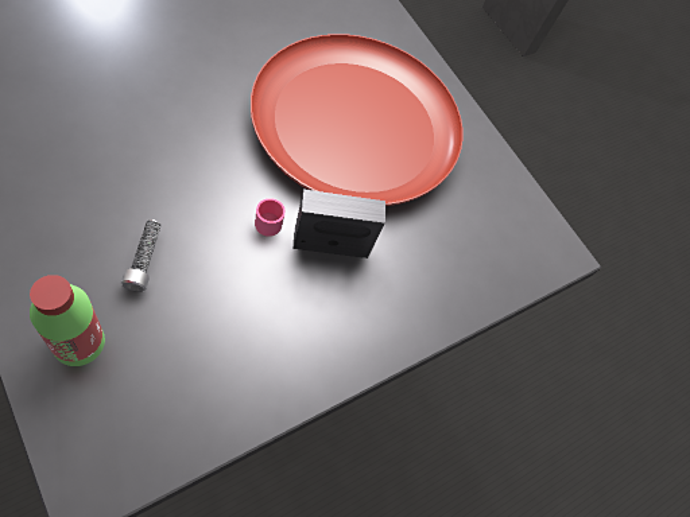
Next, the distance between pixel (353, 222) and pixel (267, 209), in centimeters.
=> 11.3 centimetres
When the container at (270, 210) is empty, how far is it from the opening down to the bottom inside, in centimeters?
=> 2.7 centimetres
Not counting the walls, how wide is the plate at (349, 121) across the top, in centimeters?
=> 26.4 centimetres
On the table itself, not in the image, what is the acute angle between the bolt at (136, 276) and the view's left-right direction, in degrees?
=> 83 degrees
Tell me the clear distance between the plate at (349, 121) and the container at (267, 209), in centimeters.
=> 3.6 centimetres
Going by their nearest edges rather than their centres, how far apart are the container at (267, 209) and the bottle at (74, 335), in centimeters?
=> 19.0 centimetres
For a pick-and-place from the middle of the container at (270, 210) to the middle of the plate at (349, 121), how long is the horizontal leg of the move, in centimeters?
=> 18.5 centimetres
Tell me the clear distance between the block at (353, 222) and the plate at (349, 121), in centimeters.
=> 2.6 centimetres
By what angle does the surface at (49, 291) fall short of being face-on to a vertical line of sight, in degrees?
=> 0 degrees
